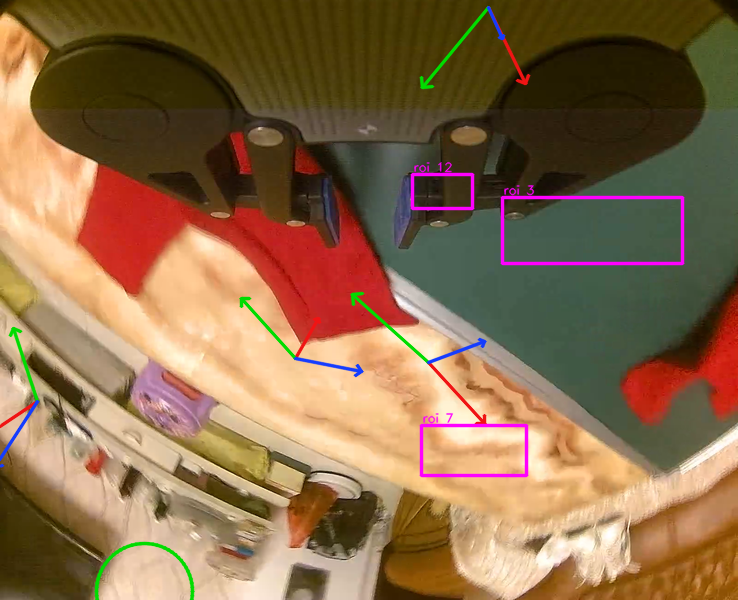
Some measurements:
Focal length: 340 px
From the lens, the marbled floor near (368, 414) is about 0.354 metres away.
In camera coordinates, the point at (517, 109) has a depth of 0.047 metres.
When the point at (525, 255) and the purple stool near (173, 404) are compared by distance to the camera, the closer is the point at (525, 255).
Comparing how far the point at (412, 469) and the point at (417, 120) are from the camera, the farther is the point at (412, 469).
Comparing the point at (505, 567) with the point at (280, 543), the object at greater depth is the point at (280, 543).
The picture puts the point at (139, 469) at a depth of 1.222 metres.
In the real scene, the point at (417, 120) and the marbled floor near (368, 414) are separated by 0.335 metres, point to point.
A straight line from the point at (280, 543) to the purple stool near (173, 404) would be 1.184 metres long.
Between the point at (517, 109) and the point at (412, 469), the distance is 0.476 metres.
